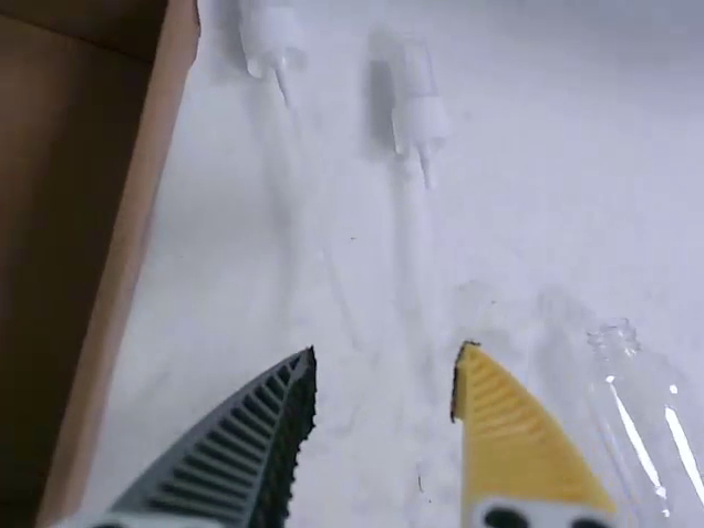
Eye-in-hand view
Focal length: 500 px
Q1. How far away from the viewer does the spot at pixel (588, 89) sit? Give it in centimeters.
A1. 26.2 cm

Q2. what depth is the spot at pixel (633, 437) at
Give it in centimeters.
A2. 25.3 cm

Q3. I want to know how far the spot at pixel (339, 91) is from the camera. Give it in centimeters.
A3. 21.5 cm

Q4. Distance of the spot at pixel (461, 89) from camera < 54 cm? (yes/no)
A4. yes

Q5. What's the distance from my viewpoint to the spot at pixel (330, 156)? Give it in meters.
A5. 0.213 m

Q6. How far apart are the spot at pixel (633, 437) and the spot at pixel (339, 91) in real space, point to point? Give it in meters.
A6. 0.223 m

